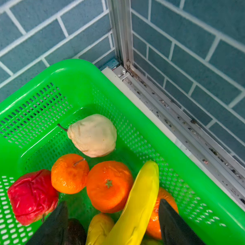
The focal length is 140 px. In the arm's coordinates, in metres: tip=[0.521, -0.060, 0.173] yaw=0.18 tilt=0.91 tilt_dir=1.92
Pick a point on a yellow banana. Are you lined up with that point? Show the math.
Yellow banana: at (140, 201)
Where the gripper would land, going straight down: (124, 200)
Offset right in the image ≈ 0.020 m
Offset up in the image ≈ 0.000 m
Image right, in the arm's axes = (cos(yaw), sin(yaw)) = (cos(0.18), sin(0.18)) = (0.984, 0.179)
Image up, in the arm's axes = (-sin(yaw), cos(yaw)) = (-0.179, 0.984)
Move = offset right · image right + offset up · image up = 0.020 · (0.984, 0.179) + 0.000 · (-0.179, 0.984) = (0.020, 0.004) m
New position = tip + move = (0.521, -0.060) + (0.020, 0.004) = (0.541, -0.056) m
Distance to move = √(0.020² + 0.004²) = 0.02040 m
Lined up (within 0.02 m)? 0.02040 ≥ 0.02, so no
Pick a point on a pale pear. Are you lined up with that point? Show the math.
Pale pear: at (93, 136)
Where the gripper would land, going straight down: (124, 200)
Offset right in the image ≈ -0.041 m
Offset up in the image ≈ 0.083 m
Image right, in the arm's axes = (cos(yaw), sin(yaw)) = (cos(0.18), sin(0.18)) = (0.984, 0.179)
Image up, in the arm's axes = (-sin(yaw), cos(yaw)) = (-0.179, 0.984)
Move = offset right · image right + offset up · image up = -0.041 · (0.984, 0.179) + 0.083 · (-0.179, 0.984) = (-0.055, 0.074) m
New position = tip + move = (0.521, -0.060) + (-0.055, 0.074) = (0.466, 0.014) m
Distance to move = √((-0.055)² + 0.074²) = 0.092 m
Lined up (within 0.02 m)? 0.092 ≥ 0.02, so no
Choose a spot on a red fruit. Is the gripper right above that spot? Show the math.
Red fruit: at (32, 197)
Where the gripper would land, going straight down: (124, 200)
Offset right in the image ≈ -0.130 m
Offset up in the image ≈ 0.004 m
Image right, in the arm's axes = (cos(yaw), sin(yaw)) = (cos(0.18), sin(0.18)) = (0.984, 0.179)
Image up, in the arm's axes = (-sin(yaw), cos(yaw)) = (-0.179, 0.984)
Move = offset right · image right + offset up · image up = -0.130 · (0.984, 0.179) + 0.004 · (-0.179, 0.984) = (-0.129, -0.019) m
New position = tip + move = (0.521, -0.060) + (-0.129, -0.019) = (0.392, -0.079) m
Distance to move = √((-0.129)² + (-0.019)²) = 0.130 m
Lined up (within 0.02 m)? 0.130 ≥ 0.02, so no
